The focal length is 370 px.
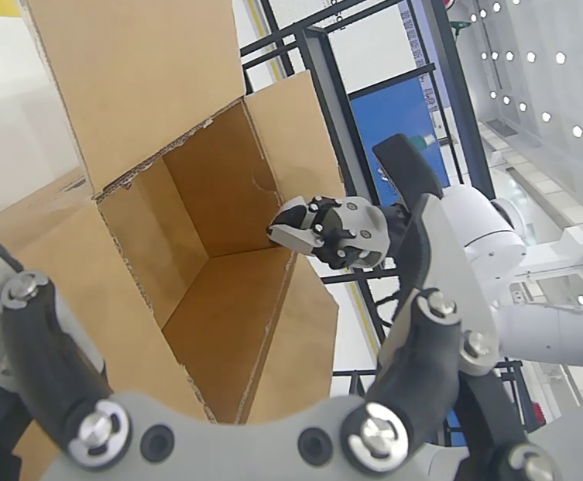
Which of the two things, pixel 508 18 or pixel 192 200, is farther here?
pixel 508 18

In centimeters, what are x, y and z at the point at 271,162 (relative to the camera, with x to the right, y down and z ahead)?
(-2.6, -10.4, 48.9)

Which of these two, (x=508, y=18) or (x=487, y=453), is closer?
(x=487, y=453)

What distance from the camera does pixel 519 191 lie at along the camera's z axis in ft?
19.35

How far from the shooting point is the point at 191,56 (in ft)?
0.99

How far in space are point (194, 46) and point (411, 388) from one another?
32.3cm

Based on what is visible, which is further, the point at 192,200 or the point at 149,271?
the point at 192,200

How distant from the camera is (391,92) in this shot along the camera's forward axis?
2860mm

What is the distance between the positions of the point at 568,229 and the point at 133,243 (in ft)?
18.71

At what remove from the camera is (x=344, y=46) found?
2.80 metres

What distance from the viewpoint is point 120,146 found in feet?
0.73

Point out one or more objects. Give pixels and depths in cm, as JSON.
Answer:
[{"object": "box", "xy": [127, 77], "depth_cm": 22.2}]

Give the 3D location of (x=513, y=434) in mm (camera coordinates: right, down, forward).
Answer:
(42, 37, 80)

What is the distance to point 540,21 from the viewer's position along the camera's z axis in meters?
4.86

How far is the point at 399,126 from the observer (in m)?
2.96

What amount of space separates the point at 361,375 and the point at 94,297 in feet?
5.91

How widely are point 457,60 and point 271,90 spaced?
0.64 m

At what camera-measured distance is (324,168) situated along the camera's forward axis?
532 millimetres
